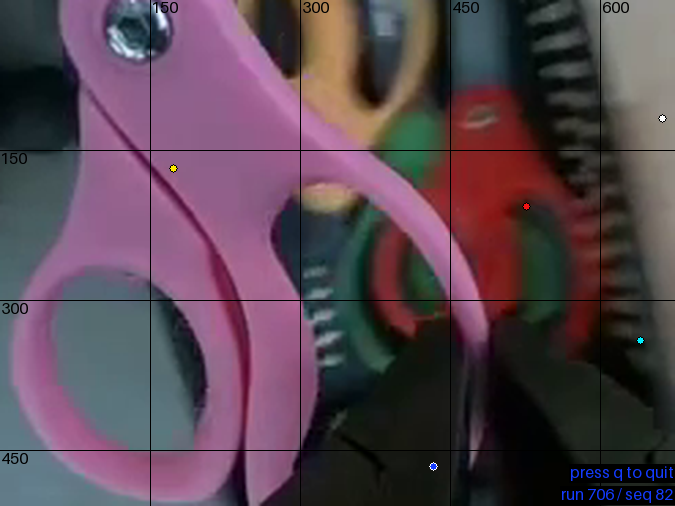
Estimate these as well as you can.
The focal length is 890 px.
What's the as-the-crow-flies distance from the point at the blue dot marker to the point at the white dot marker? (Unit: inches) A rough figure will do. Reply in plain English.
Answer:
Best guess: 7 in.
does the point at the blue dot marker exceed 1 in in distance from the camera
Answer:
yes
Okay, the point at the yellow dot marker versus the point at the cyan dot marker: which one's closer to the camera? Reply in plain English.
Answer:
The point at the yellow dot marker is closer.
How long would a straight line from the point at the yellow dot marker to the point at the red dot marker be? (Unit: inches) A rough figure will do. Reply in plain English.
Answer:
Just about 6 in.
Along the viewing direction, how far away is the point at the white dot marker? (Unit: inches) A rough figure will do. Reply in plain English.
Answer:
Around 9 in.
